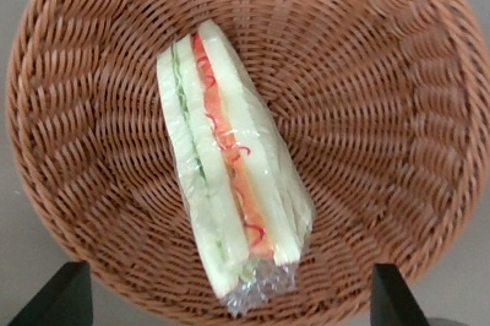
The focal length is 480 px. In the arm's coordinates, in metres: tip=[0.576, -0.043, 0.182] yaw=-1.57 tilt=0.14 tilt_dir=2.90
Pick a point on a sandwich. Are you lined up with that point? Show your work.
Sandwich: pixel (228, 173)
Spot straight below the gripper: (251, 172)
Offset right in the picture ≈ -0.012 m
Offset up in the picture ≈ -0.001 m
Picture right, in the arm's axes = (cos(yaw), sin(yaw)) = (cos(-1.57), sin(-1.57)) = (0.001, -1.000)
Picture up, in the arm's axes = (-sin(yaw), cos(yaw)) = (1.000, 0.001)
Move = offset right × picture right + offset up × picture up = -0.012 × (0.001, -1.000) + (-0.001) × (1.000, 0.001) = (-0.001, 0.012) m
New position = tip + move = (0.576, -0.043) + (-0.001, 0.012) = (0.575, -0.031) m
Length of the move = √((-0.001)² + 0.012²) = 0.012 m
Lined up (within 0.02 m)? 0.012 < 0.02, so yes
